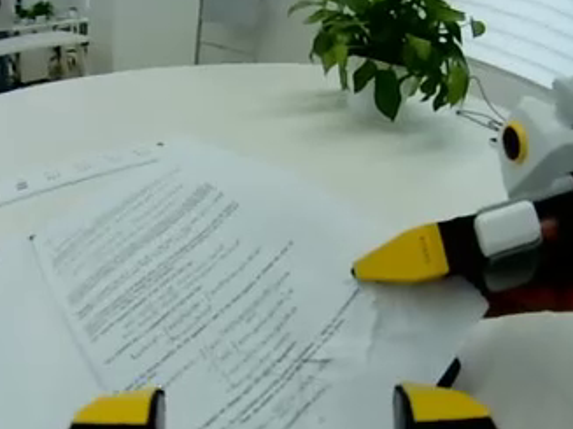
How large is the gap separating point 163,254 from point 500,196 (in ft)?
1.65

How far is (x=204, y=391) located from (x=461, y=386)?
0.17 metres

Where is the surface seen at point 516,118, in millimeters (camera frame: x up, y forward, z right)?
(63, 201, 149)

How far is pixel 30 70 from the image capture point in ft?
11.71

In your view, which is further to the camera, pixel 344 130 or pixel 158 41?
pixel 158 41

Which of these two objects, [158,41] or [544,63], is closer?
[544,63]

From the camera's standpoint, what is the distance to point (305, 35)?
2.70 metres

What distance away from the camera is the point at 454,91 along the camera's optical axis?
741 millimetres

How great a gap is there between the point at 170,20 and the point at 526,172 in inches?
115.93

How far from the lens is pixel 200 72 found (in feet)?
3.21

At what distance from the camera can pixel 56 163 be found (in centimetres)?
40.7

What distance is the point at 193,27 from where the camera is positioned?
2.70 m

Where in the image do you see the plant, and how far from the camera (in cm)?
(396, 39), 65.5 cm

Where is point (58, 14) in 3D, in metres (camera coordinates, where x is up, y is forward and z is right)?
(3.080, 4.235, -3.444)

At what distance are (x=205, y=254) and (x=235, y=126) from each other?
1.158ft

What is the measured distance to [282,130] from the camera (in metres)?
0.61

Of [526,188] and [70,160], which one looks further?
[70,160]

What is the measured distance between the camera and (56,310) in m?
0.21
